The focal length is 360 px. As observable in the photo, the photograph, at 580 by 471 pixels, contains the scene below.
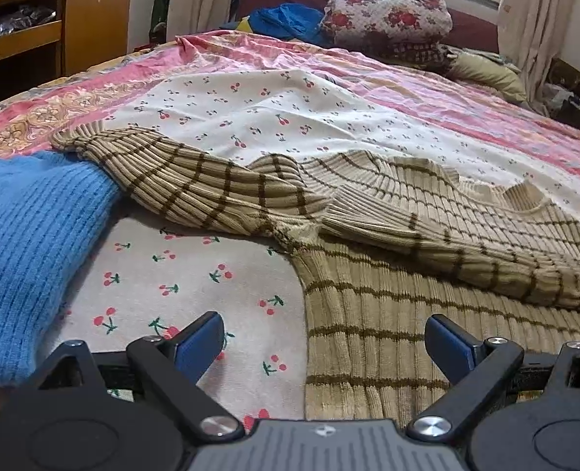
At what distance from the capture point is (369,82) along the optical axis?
705 mm

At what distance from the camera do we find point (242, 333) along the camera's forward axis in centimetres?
17.8

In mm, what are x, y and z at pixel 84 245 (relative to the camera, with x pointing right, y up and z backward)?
(-120, -6, -187)

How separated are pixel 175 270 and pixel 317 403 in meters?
0.107

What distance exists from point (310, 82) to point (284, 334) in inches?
16.50

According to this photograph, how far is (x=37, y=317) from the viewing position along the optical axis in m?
0.143

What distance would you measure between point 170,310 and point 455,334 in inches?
5.38

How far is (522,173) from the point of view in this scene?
0.450 metres

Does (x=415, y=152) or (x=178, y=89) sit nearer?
(x=415, y=152)

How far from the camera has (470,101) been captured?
77.7cm

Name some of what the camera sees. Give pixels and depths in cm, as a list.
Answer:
- beige striped sweater (418, 285): 20.1 cm
- bed (492, 128): 60.3 cm

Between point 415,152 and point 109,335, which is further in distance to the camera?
point 415,152

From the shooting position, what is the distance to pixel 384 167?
328 millimetres

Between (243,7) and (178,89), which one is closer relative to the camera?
(178,89)

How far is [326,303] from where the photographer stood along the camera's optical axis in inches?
7.39

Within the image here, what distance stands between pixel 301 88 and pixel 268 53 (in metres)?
0.429

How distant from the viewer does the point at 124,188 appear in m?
0.227

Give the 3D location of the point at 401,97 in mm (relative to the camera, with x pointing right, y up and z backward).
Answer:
(215, 272, -648)
